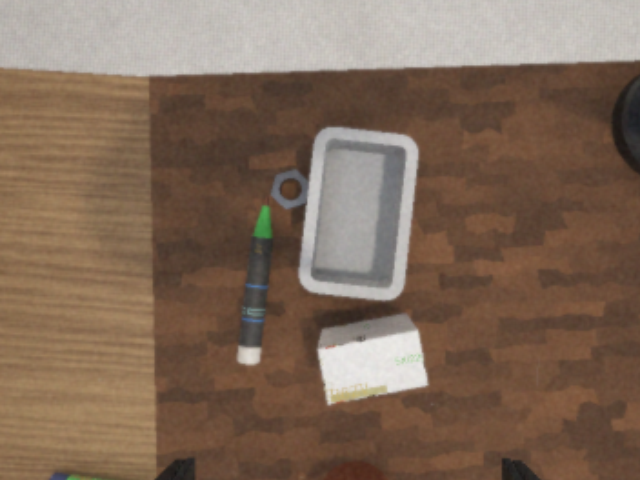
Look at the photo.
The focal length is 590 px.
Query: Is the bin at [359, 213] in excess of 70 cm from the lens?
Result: no
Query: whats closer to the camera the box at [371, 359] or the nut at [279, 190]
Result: box
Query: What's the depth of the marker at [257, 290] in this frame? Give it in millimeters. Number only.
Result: 427
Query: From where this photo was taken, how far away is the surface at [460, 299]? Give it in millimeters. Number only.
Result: 437
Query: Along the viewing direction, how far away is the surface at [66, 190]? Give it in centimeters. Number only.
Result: 44.9
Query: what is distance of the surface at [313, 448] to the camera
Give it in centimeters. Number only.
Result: 44.4
